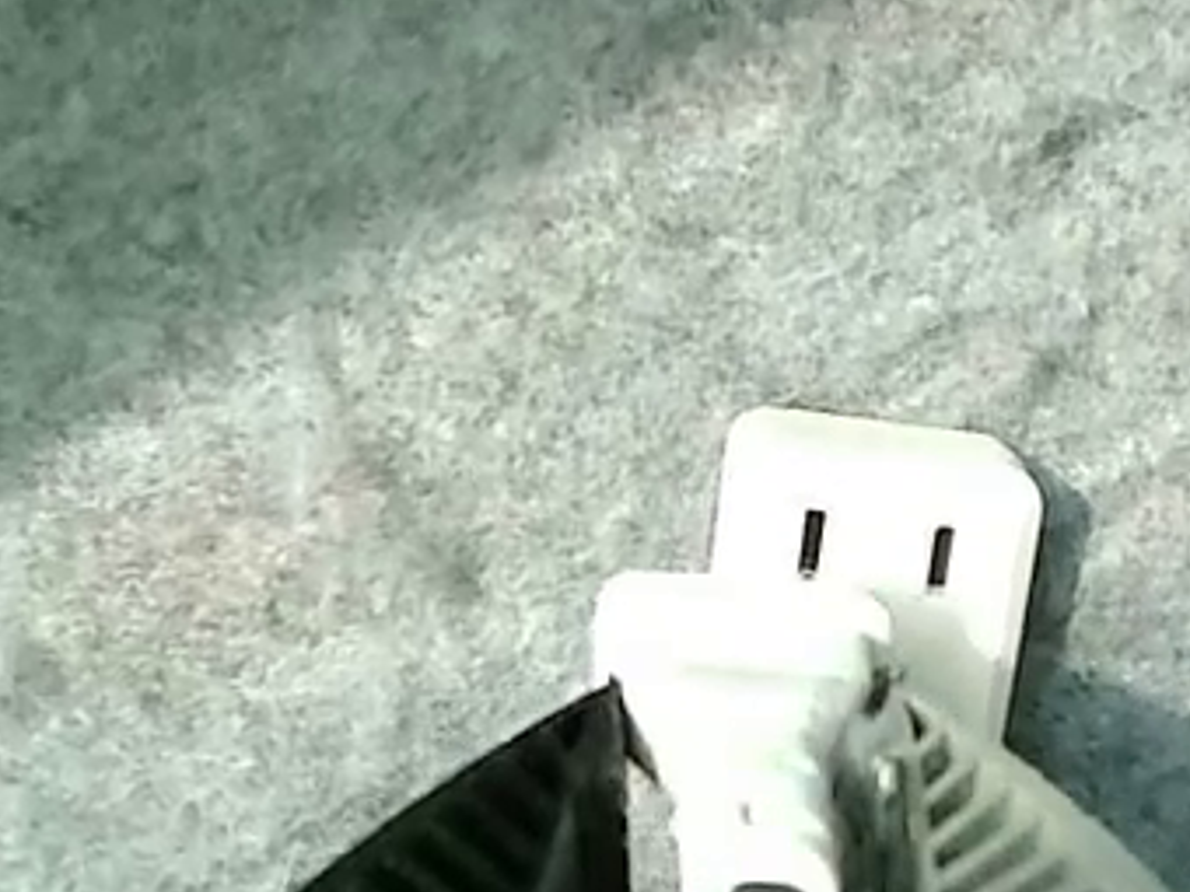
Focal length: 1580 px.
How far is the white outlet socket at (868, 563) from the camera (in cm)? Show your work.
Real size ≈ 3.3 cm
Opposite edges: (711, 537), (1029, 590)
Size in the image = √((1029 - 711)² + (590 - 537)²) = 322 px
Distance = focal length · real size / size in the image = 1580 · 3.3 / 322 = 16.2 cm
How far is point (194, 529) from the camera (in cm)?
16.5
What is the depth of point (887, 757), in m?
0.125
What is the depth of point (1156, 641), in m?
0.166
